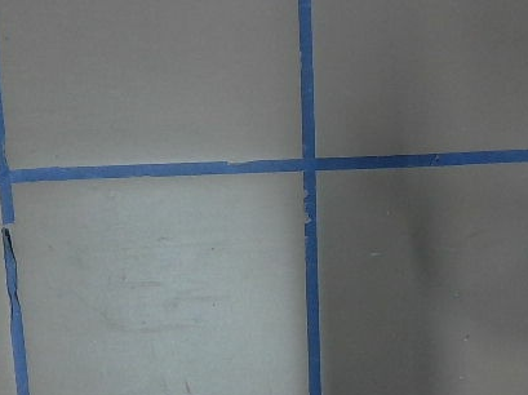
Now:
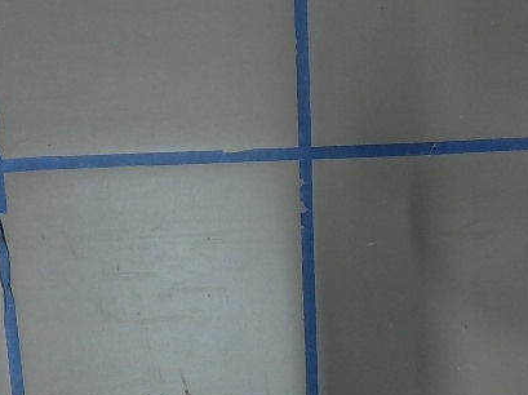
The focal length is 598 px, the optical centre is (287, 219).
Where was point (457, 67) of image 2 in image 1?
[459, 80]
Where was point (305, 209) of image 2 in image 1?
[309, 220]
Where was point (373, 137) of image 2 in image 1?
[376, 149]
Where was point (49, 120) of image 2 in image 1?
[57, 132]
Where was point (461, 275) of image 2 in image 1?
[463, 285]
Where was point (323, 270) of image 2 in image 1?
[326, 280]
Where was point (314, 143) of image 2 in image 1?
[318, 155]
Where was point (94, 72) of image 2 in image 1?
[101, 85]
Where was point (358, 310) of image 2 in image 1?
[361, 320]
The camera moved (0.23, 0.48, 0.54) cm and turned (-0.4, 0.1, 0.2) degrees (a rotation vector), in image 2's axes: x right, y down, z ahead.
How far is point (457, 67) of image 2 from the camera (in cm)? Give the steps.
In image 1: (459, 80)
Lens distortion: small
With the camera's turn undone = (459, 80) rotated by (0.4, -0.1, -0.2) degrees = (458, 75)
Disparity in y = 75 - 67 = 8 px, too small to triangulate
Estimated depth ≈ 46.1 cm
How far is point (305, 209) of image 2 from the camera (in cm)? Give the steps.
In image 1: (309, 220)
Lens distortion: small
With the camera's turn undone = (309, 220) rotated by (0.4, -0.1, -0.2) degrees = (308, 216)
Disparity in y = 216 - 209 = 7 px, too small to triangulate
Estimated depth ≈ 47.6 cm
